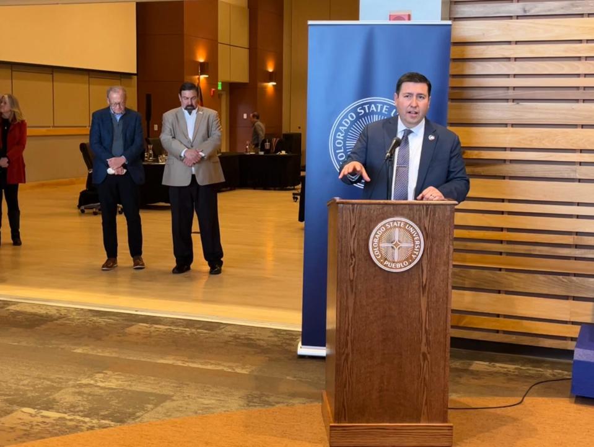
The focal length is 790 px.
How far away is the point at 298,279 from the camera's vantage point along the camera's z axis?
6.71 meters

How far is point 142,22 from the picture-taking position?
689 inches

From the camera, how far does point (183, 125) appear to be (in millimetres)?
6586

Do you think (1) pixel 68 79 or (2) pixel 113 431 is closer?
(2) pixel 113 431

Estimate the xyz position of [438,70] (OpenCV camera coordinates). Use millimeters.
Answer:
(753, -813, 4199)

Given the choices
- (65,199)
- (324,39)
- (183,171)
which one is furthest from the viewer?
(65,199)

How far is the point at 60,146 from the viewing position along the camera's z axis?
50.4ft

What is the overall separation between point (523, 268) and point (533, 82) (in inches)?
41.5

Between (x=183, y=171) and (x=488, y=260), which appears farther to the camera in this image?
(x=183, y=171)

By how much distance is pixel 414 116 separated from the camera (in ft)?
11.4

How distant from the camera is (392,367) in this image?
314 centimetres

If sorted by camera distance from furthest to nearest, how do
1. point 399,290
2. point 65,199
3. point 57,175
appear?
point 57,175
point 65,199
point 399,290

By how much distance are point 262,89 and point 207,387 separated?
17.4 m

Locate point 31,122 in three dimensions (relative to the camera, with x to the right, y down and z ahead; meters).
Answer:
(-4.86, -1.85, 14.50)

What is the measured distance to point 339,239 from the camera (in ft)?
10.2

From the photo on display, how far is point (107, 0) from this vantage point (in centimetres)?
676

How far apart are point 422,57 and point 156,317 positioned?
8.17 feet

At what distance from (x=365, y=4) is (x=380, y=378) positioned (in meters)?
2.36

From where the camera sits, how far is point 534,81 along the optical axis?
4.44 m

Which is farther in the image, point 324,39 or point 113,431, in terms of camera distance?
point 324,39

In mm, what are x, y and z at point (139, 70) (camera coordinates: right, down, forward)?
(-3520, -3409, 17688)

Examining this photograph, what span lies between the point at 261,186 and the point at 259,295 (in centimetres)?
914

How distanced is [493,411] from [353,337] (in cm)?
92
